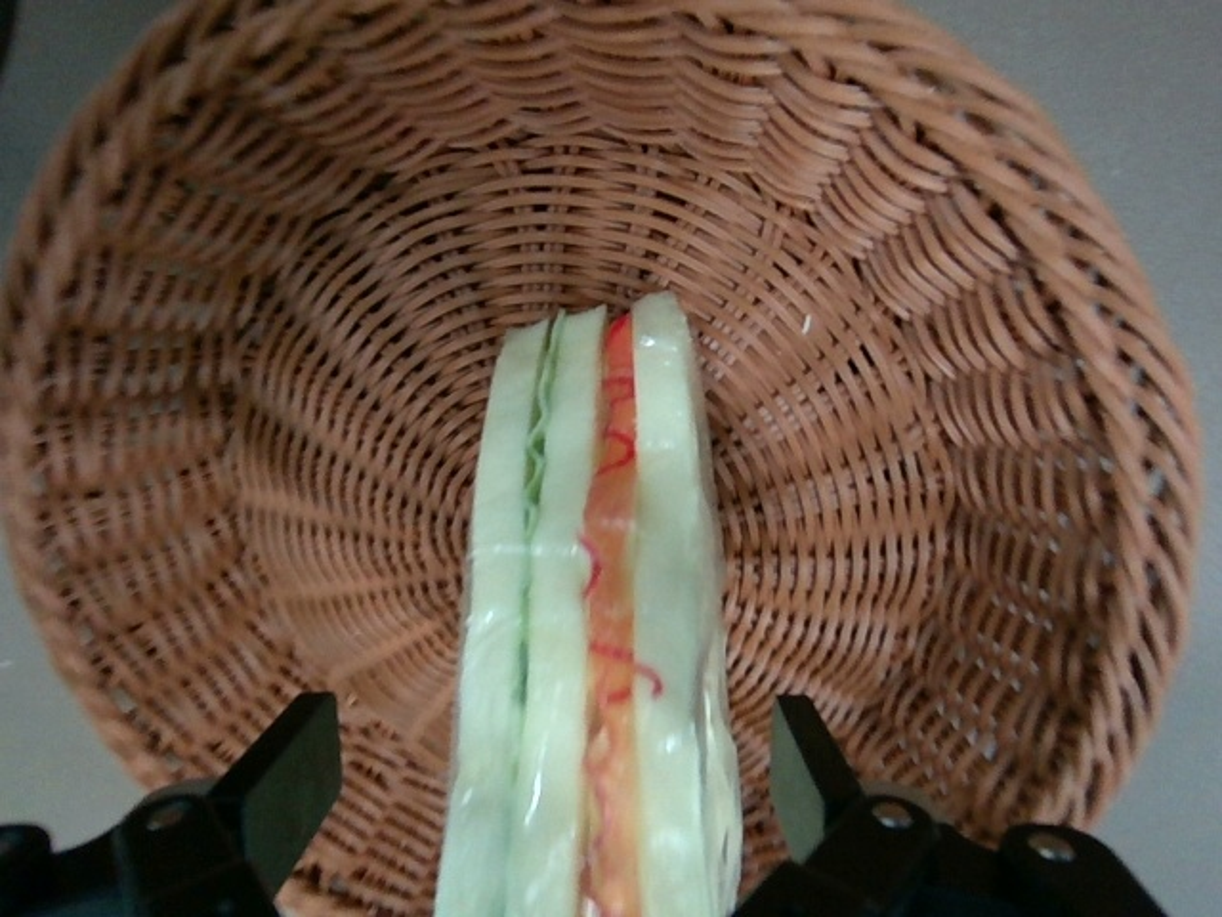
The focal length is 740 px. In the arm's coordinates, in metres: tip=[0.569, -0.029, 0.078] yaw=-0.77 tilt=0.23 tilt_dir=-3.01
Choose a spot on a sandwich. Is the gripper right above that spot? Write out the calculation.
Sandwich: pixel (594, 652)
Going straight down, the gripper lands at: (561, 705)
Error right in the picture ≈ 0.010 m
Error up in the picture ≈ 0.024 m
Picture right, in the arm's axes = (cos(yaw), sin(yaw)) = (cos(-0.77), sin(-0.77)) = (0.718, -0.696)
Picture up, in the arm's axes = (-sin(yaw), cos(yaw)) = (0.696, 0.718)
Move = error right × picture right + error up × picture up = 0.010 × (0.718, -0.696) + 0.024 × (0.696, 0.718) = (0.024, 0.010) m
New position = tip + move = (0.569, -0.029) + (0.024, 0.010) = (0.593, -0.019) m
Distance to move = √(0.024² + 0.010²) = 0.026 m
Lined up (within 0.02 m)? 0.026 ≥ 0.02, so no
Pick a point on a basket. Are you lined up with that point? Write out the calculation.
Basket: pixel (917, 383)
Going straight down, the gripper lands at: (561, 705)
Error right in the picture ≈ 0.082 m
Error up in the picture ≈ 0.060 m
Picture right, in the arm's axes = (cos(yaw), sin(yaw)) = (cos(-0.77), sin(-0.77)) = (0.718, -0.696)
Picture up, in the arm's axes = (-sin(yaw), cos(yaw)) = (0.696, 0.718)
Move = error right × picture right + error up × picture up = 0.082 × (0.718, -0.696) + 0.060 × (0.696, 0.718) = (0.101, -0.014) m
New position = tip + move = (0.569, -0.029) + (0.101, -0.014) = (0.670, -0.043) m
Distance to move = √(0.101² + (-0.014)²) = 0.102 m
Lined up (within 0.02 m)? 0.102 ≥ 0.02, so no
